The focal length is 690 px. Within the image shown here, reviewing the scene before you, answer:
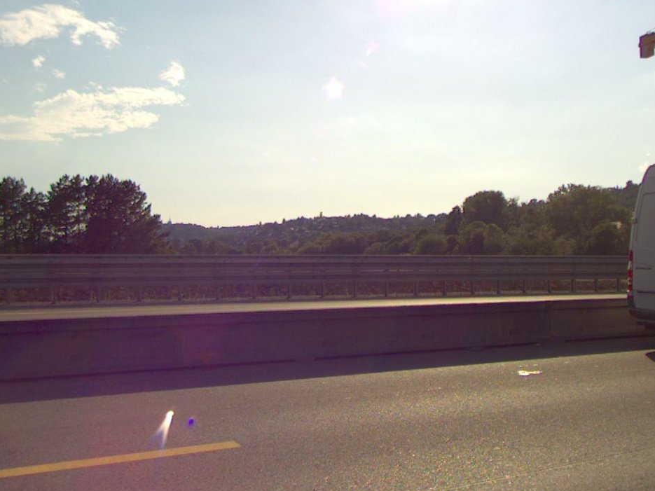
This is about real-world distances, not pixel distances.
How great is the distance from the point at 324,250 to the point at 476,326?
9421 millimetres

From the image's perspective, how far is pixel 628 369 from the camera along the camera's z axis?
25.5 feet

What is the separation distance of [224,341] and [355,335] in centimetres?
180

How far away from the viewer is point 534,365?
26.8 feet

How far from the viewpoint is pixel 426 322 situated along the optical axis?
369 inches

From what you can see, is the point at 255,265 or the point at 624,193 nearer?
the point at 624,193

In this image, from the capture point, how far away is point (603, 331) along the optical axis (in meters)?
11.0

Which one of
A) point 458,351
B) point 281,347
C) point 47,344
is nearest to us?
point 47,344

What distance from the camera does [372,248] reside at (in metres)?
19.5

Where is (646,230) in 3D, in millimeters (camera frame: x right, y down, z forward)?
(4206, -190, 9530)

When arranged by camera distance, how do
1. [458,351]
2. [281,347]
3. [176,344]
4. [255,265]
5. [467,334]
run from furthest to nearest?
1. [255,265]
2. [467,334]
3. [458,351]
4. [281,347]
5. [176,344]

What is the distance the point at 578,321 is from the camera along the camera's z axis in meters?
10.7

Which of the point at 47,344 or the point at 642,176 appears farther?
the point at 642,176

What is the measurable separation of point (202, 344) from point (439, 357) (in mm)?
2927

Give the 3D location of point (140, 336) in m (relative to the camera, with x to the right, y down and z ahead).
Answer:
(-2.07, 0.96, 7.45)

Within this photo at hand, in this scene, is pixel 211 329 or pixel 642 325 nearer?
pixel 211 329

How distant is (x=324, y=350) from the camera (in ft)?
27.8

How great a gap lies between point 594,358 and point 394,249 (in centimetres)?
1139

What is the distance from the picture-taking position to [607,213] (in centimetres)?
1016

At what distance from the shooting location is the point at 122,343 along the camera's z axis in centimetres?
736

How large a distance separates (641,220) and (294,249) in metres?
10.2

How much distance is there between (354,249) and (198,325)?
465 inches

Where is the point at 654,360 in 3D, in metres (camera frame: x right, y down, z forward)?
(3.90, 1.32, 8.67)
